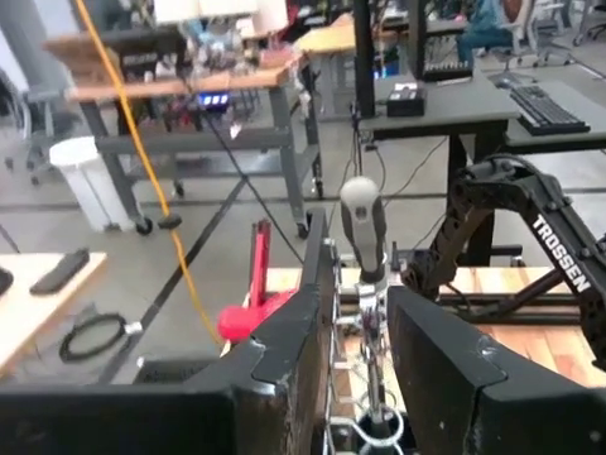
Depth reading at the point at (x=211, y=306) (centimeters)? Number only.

234

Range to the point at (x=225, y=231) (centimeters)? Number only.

300

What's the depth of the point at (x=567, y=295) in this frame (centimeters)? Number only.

85

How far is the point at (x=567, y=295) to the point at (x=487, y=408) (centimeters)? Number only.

97

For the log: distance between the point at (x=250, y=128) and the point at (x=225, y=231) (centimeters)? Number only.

93

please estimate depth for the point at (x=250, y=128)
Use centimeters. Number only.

232

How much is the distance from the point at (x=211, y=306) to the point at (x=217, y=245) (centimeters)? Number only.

62

